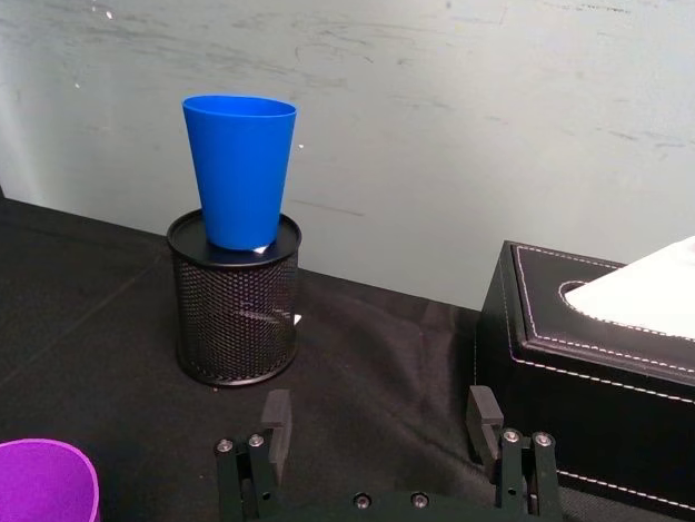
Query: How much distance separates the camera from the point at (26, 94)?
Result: 76.9 centimetres
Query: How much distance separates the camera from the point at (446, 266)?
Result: 69.0 centimetres
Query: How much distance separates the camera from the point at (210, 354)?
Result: 28.4 centimetres
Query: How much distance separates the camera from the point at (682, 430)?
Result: 22.1 centimetres
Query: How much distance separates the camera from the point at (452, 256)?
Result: 67.8 centimetres
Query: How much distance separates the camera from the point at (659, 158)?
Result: 53.5 centimetres
